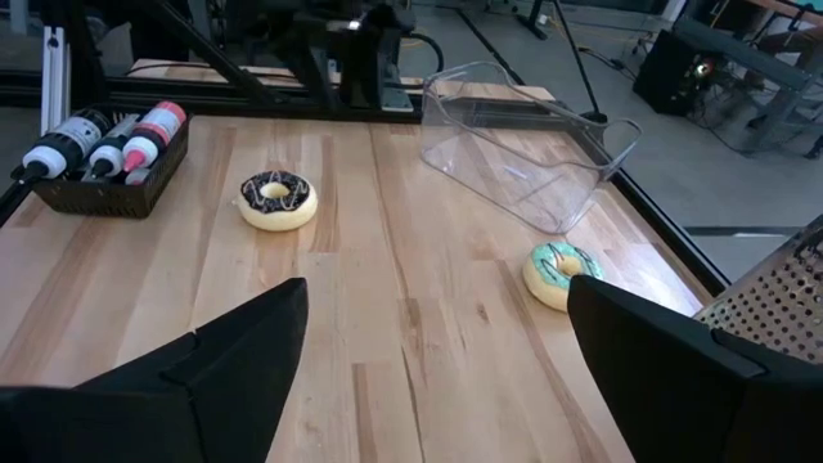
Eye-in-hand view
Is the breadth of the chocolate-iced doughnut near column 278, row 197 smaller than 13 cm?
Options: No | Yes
Yes

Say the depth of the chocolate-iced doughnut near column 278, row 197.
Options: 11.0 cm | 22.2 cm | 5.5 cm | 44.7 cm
44.7 cm

